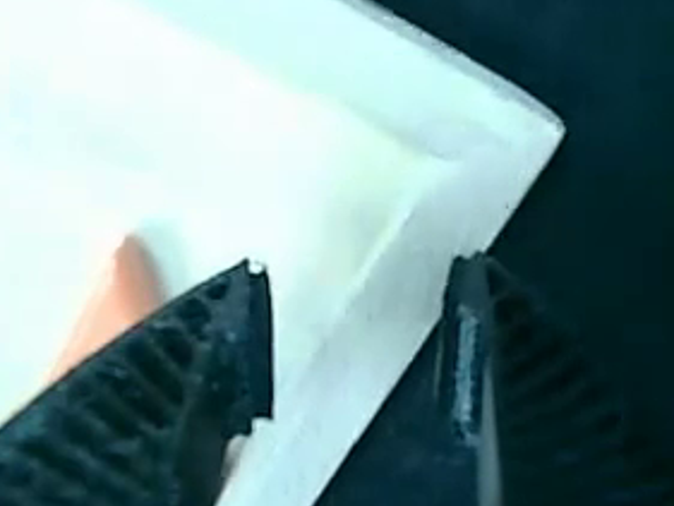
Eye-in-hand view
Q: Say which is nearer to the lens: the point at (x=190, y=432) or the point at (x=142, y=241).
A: The point at (x=190, y=432)
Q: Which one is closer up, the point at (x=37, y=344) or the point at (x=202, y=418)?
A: The point at (x=202, y=418)
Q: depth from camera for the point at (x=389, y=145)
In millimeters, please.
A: 128 millimeters
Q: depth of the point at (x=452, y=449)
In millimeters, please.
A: 146 millimeters
